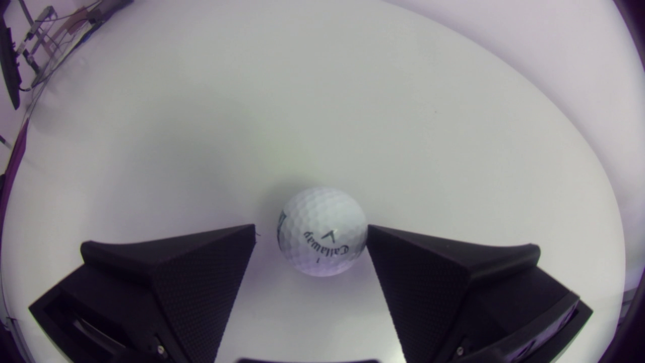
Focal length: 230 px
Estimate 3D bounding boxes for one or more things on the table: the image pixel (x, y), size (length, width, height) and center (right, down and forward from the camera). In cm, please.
1. white golf ball: [322, 231], [4.2, 4.1, 3.0], [0.0, 2.7, 11.6] cm

